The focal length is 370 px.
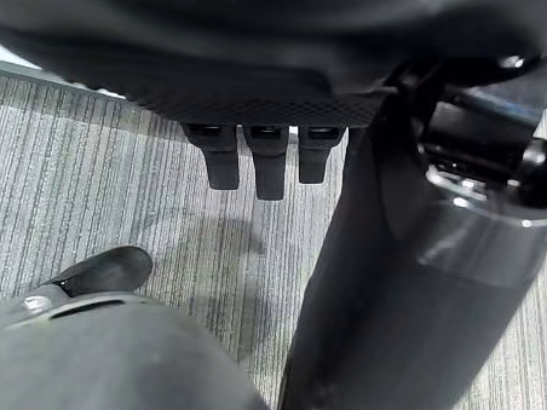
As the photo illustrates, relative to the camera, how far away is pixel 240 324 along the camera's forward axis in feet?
1.856

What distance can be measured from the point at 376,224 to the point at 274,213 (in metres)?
0.559

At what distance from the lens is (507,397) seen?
2.275 ft

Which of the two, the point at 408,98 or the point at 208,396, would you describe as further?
the point at 208,396

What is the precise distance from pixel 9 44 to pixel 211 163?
0.292 feet

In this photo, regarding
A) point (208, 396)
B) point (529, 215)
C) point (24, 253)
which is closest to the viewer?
point (529, 215)

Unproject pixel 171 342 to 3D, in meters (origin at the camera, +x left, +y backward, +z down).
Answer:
(0.044, -0.169, 0.061)

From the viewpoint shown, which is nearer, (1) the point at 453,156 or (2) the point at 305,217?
(1) the point at 453,156

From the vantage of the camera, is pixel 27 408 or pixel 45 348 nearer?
pixel 27 408

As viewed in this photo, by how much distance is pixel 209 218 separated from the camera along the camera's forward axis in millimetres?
584

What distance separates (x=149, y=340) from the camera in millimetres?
170

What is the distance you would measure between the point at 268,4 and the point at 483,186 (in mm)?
42

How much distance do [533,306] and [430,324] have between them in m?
0.903

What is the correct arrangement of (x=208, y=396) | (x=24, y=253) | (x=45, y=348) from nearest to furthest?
(x=208, y=396)
(x=45, y=348)
(x=24, y=253)

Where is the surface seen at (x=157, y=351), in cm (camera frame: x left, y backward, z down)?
(4.6, -15.5, 5.9)

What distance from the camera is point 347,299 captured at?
6.7cm

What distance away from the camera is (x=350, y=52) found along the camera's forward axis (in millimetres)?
55

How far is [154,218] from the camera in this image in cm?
55.8

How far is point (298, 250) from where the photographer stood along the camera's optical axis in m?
0.619

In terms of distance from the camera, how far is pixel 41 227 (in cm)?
51.1

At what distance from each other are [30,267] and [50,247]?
0.103 feet

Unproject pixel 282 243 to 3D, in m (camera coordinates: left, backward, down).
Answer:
(-0.016, -0.612, 0.064)

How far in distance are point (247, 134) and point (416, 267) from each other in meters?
0.080
